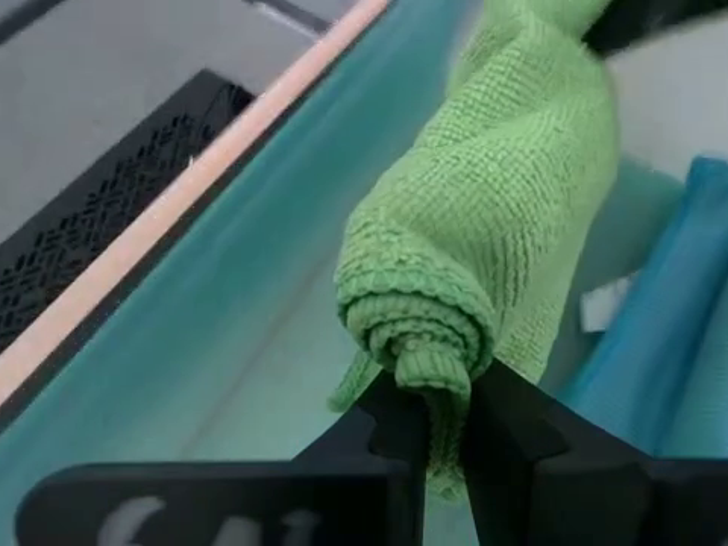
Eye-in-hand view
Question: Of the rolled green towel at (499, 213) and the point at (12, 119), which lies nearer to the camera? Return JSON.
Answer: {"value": "rolled green towel at (499, 213)"}

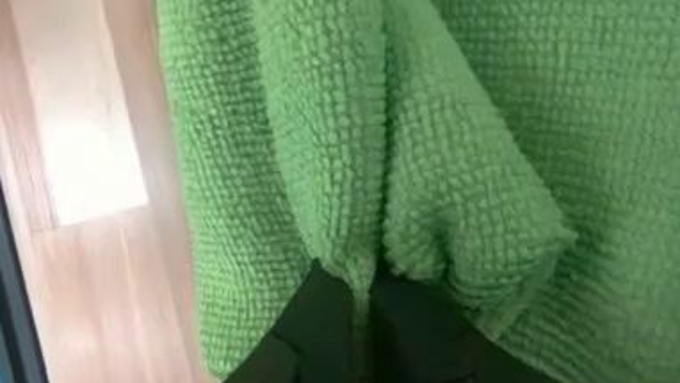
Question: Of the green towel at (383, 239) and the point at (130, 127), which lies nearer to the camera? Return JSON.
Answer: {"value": "green towel at (383, 239)"}

